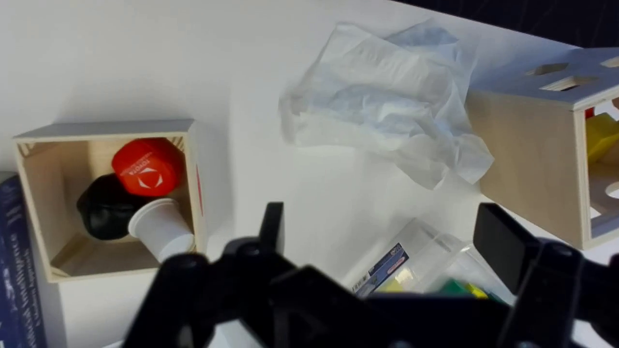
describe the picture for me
a black gripper is over a white table with wooden boxes, some crumpled white paper or tissue, a clear plastic container and part of a blue book around it.

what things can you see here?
an open wooden box with a red item, a black item and a white cup in it, a crumpled white sheet, a clear plastic container, another wooden box with holes, a dark blue book and a black gripper.

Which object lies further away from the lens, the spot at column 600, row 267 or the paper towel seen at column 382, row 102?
The paper towel seen at column 382, row 102 is more distant.

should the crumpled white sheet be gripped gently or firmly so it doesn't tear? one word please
gently

